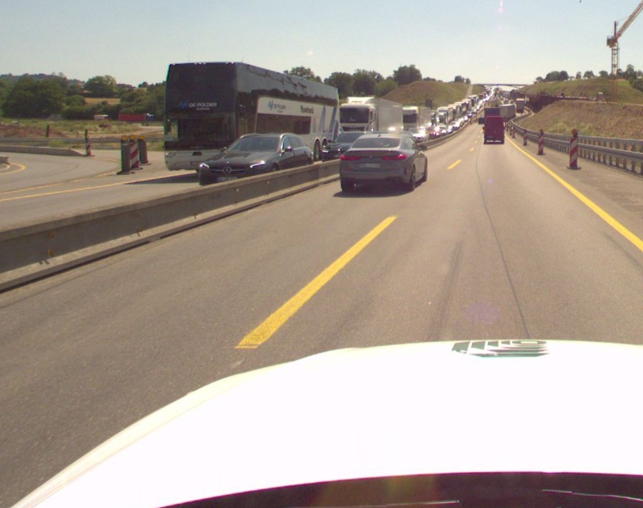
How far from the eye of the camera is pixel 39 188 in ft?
66.6

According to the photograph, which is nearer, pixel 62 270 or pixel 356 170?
pixel 62 270

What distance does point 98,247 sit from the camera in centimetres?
816

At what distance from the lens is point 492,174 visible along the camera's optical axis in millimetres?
18881

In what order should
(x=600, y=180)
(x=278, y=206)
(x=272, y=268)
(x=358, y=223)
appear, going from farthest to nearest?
(x=600, y=180), (x=278, y=206), (x=358, y=223), (x=272, y=268)

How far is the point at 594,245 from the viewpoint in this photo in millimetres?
7018

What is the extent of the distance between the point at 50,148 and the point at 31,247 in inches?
2329

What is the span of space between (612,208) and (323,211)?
5.49 m

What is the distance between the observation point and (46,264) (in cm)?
734

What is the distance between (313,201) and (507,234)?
19.4 feet

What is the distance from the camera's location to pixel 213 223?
1070 cm

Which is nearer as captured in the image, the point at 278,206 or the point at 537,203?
the point at 537,203

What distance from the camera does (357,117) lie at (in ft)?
145

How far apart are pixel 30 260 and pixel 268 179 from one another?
6.37m

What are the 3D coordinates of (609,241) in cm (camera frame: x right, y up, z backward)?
(378, 5, -721)

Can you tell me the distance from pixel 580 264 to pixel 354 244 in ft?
10.0

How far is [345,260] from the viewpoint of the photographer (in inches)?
283

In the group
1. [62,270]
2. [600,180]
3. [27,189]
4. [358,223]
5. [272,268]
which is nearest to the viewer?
[272,268]

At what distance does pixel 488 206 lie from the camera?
11093 millimetres

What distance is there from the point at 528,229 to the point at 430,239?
1538mm

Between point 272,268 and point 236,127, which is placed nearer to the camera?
point 272,268

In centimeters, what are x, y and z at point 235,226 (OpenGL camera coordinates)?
(-127, 46, -1019)

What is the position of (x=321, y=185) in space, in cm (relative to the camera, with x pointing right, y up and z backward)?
(4, 185, -1669)
